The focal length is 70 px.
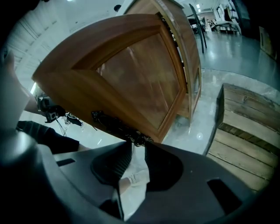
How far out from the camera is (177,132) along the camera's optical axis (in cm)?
50.9

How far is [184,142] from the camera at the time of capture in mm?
431

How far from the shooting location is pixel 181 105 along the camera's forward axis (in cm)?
47.9

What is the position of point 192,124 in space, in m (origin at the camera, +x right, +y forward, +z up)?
(0.441, 0.456, -0.116)

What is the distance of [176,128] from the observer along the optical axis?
0.533 m

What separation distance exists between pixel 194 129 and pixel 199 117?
11.5 cm

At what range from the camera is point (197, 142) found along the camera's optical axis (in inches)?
14.58

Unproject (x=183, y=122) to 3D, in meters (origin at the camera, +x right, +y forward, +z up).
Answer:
(0.388, 0.517, -0.105)

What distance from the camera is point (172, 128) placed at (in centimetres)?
55.7

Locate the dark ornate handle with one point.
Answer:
(116, 126)

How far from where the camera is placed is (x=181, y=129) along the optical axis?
49.8 centimetres

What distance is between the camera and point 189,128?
45.9 centimetres
